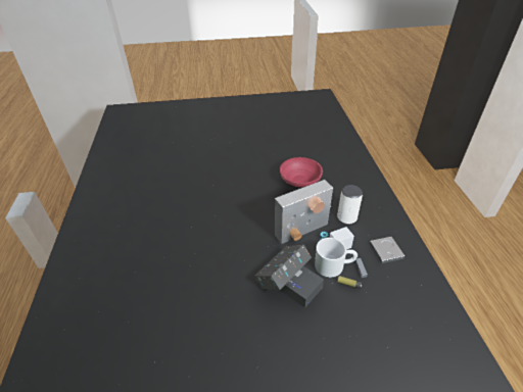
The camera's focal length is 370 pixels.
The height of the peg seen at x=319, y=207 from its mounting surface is 2.8 centimeters.
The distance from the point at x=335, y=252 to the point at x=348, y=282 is 10.7 centimeters.
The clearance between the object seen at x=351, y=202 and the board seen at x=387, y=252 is 9.6 centimeters.
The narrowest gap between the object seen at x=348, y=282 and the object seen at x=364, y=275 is 2.5 centimeters.
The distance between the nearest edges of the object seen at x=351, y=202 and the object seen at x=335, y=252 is 14.8 centimeters.
